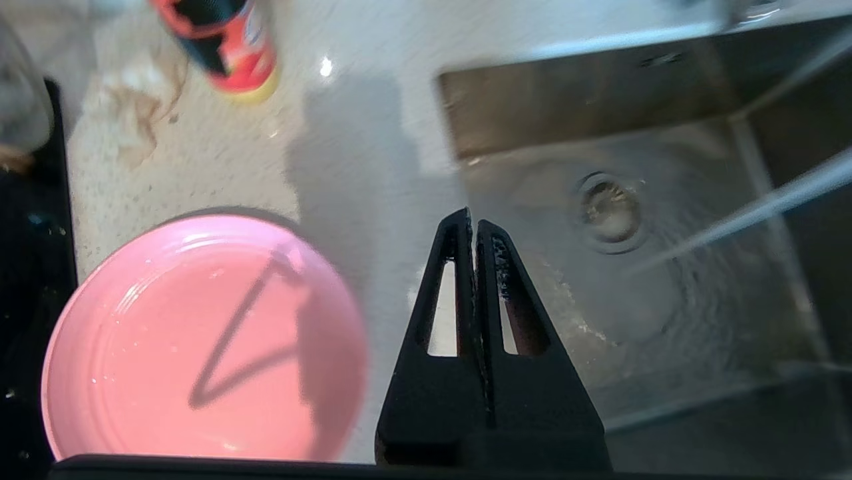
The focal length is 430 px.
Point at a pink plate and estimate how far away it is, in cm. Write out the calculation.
Pixel: (205, 362)
Opposite edges: (52, 336), (365, 338)
Size in the image = sqrt((365 - 52)**2 + (338 - 336)**2) = 313 px
Actual size ~ 19.8 cm
Distance = focal length * actual size / size in the image = 430 * 19.8 / 313 = 27.2 cm
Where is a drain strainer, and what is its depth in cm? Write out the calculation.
Pixel: (610, 212)
Opposite edges: (603, 172), (616, 253)
Size in the image = sqrt((616 - 603)**2 + (253 - 172)**2) = 82 px
Actual size ~ 11.7 cm
Distance = focal length * actual size / size in the image = 430 * 11.7 / 82 = 61.4 cm
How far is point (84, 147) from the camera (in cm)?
32.0
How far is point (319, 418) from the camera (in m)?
0.303
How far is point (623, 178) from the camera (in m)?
0.615
